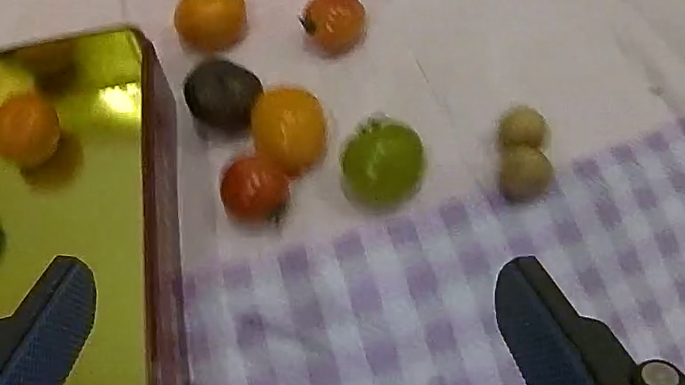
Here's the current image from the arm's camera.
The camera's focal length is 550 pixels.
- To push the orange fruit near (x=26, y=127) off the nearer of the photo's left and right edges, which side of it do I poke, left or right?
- Right.
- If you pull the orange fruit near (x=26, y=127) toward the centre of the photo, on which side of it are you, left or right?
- Right.
